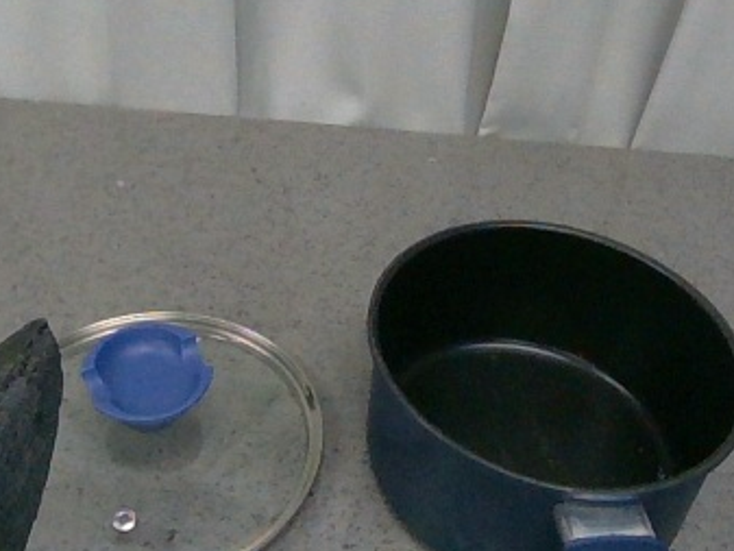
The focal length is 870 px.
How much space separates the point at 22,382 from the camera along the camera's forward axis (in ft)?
0.28

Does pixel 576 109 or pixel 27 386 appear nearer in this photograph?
pixel 27 386

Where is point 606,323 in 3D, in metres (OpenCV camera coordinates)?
(0.128, 0.025, 0.476)

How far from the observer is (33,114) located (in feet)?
2.24

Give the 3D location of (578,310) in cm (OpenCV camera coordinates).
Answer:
(11.5, 1.8, 48.0)

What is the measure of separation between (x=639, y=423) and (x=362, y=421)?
146mm

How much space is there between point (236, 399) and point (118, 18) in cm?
34.5

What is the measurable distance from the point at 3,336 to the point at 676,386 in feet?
1.20

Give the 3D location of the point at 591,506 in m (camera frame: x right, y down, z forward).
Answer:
(0.083, 0.085, 0.336)

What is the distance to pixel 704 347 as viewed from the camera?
0.43 metres

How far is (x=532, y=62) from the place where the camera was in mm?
661

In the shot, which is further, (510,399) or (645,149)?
(645,149)

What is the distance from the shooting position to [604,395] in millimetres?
484

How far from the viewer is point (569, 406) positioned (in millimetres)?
476

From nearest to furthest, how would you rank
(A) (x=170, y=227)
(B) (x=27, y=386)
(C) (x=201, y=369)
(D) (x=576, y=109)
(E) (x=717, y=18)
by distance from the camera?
(B) (x=27, y=386) → (C) (x=201, y=369) → (A) (x=170, y=227) → (E) (x=717, y=18) → (D) (x=576, y=109)

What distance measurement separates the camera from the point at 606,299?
18.45 inches

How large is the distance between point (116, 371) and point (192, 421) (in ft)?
0.19

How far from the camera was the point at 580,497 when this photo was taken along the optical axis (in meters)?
0.33

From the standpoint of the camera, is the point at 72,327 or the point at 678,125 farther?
the point at 678,125

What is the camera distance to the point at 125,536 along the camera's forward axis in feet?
1.29

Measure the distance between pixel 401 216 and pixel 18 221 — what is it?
0.858 ft

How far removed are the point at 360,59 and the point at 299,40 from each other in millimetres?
50

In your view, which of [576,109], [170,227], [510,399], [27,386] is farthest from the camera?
[576,109]
